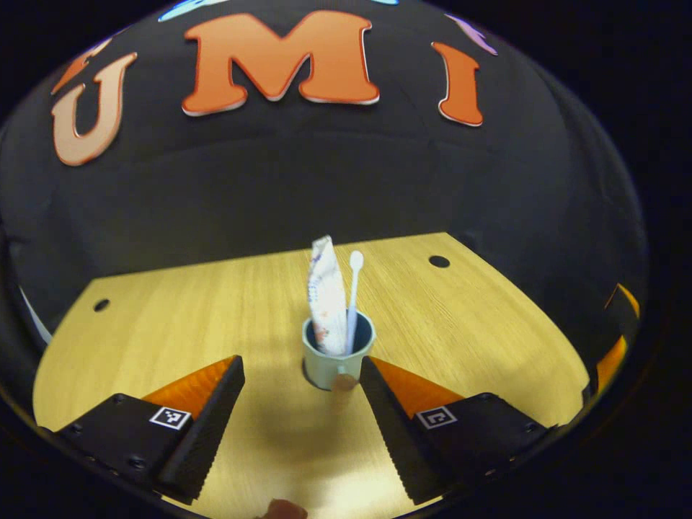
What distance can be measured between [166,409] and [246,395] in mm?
258

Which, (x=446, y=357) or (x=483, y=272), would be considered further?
(x=483, y=272)

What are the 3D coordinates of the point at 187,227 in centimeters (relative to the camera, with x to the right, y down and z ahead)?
(-37.8, -9.3, 45.5)

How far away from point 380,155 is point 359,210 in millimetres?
167

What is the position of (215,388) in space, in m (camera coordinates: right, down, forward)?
(-0.063, 0.076, 0.087)

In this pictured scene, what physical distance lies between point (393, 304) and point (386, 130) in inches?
17.02

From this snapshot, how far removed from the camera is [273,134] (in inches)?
15.19

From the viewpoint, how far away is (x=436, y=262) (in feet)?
1.952

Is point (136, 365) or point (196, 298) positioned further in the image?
point (196, 298)

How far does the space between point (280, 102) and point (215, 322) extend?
510 millimetres

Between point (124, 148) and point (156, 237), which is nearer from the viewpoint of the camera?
point (124, 148)

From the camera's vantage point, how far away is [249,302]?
0.431 m

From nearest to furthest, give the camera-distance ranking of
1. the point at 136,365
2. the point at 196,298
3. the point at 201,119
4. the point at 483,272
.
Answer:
the point at 136,365 → the point at 201,119 → the point at 196,298 → the point at 483,272

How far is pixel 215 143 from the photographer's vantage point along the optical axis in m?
0.355

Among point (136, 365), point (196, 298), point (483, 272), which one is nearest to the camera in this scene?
point (136, 365)

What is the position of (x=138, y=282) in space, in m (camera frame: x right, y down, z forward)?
(-0.554, 0.069, 0.432)

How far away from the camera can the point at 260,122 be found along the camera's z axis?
0.359m

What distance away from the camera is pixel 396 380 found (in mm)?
112

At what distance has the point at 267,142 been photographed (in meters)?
0.394

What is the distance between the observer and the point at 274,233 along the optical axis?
0.548m

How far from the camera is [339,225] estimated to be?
0.588 m

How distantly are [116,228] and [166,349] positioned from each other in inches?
15.79

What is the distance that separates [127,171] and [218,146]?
23.8 centimetres
